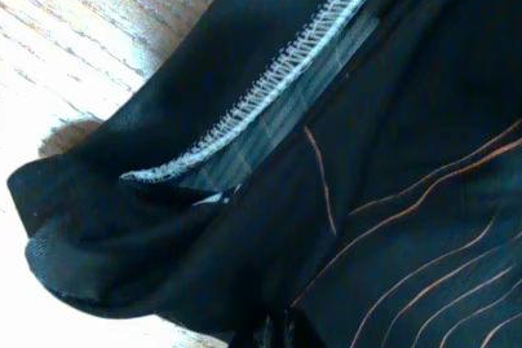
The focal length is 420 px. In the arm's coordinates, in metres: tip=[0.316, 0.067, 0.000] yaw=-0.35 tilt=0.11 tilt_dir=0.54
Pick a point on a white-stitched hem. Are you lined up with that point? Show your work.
White-stitched hem: pixel (287, 56)
Where the gripper would land: (270, 300)
Offset right in the picture: about 0.003 m
Offset up in the picture: about 0.059 m
Picture right, in the arm's axes = (cos(yaw), sin(yaw)) = (cos(-0.35), sin(-0.35)) = (0.939, -0.343)
Picture up, in the arm's axes = (-sin(yaw), cos(yaw)) = (0.343, 0.939)
Move = offset right * picture right + offset up * picture up = 0.003 * (0.939, -0.343) + 0.059 * (0.343, 0.939) = (0.023, 0.054) m
Goal = tip + move = (0.316, 0.067) + (0.023, 0.054) = (0.339, 0.121) m
Distance to move = sqrt(0.023^2 + 0.054^2) = 0.059 m
Lined up (within 0.02 m)? 0.059 >= 0.02, so no
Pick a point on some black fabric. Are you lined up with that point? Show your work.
Black fabric: pixel (158, 256)
Where the gripper would land: (270, 300)
Offset right in the picture: about -0.024 m
Offset up in the picture: about 0.019 m
Picture right, in the arm's axes = (cos(yaw), sin(yaw)) = (cos(-0.35), sin(-0.35)) = (0.939, -0.343)
Picture up, in the arm's axes = (-sin(yaw), cos(yaw)) = (0.343, 0.939)
Move = offset right * picture right + offset up * picture up = -0.024 * (0.939, -0.343) + 0.019 * (0.343, 0.939) = (-0.016, 0.026) m
Goal = tip + move = (0.316, 0.067) + (-0.016, 0.026) = (0.300, 0.093) m
Distance to move = sqrt((-0.016)^2 + 0.026^2) = 0.031 m
Lined up (within 0.02 m)? 0.031 >= 0.02, so no
